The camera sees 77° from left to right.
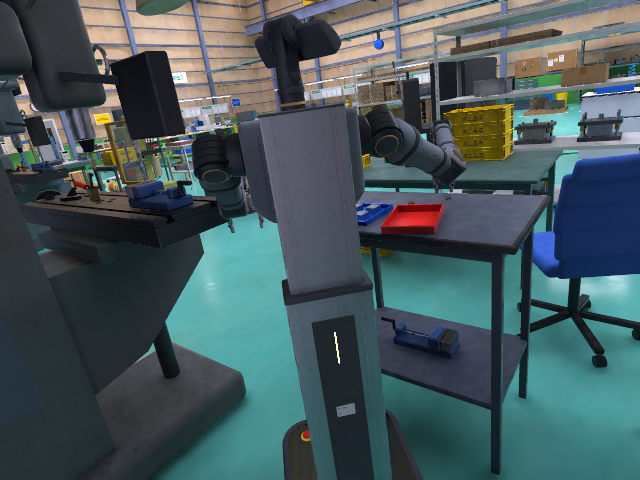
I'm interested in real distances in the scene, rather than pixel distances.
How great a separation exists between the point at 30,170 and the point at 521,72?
52.145 feet

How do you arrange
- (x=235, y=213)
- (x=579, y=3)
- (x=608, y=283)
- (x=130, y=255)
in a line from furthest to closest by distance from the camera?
1. (x=579, y=3)
2. (x=608, y=283)
3. (x=130, y=255)
4. (x=235, y=213)

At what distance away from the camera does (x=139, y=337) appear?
1650mm

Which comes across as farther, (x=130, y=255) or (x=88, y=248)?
(x=130, y=255)

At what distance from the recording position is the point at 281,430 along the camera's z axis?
1766 mm

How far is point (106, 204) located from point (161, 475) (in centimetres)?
112.2

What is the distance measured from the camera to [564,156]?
6224 mm

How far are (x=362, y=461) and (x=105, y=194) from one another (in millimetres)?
1584

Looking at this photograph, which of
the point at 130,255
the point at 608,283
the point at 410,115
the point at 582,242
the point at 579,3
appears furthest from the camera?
the point at 410,115

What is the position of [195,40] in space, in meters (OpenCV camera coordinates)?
(-5.952, -9.537, 19.084)

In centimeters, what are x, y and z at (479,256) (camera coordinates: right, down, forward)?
(47.6, 4.9, 119.2)

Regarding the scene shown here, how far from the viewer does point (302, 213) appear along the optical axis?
0.841m

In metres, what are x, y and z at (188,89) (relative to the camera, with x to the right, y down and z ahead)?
(-6.271, -7.177, 19.037)

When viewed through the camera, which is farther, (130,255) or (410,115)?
(410,115)

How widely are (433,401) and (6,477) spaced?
161.1 cm

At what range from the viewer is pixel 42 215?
1.777 metres

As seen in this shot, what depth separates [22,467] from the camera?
4.341 feet

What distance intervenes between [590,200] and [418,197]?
681mm

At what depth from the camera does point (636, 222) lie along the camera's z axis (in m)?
1.643

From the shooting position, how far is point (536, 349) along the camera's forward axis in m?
2.041

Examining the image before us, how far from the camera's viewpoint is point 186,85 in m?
18.829

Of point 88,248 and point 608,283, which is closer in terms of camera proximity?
point 88,248

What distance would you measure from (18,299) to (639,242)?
7.667 ft
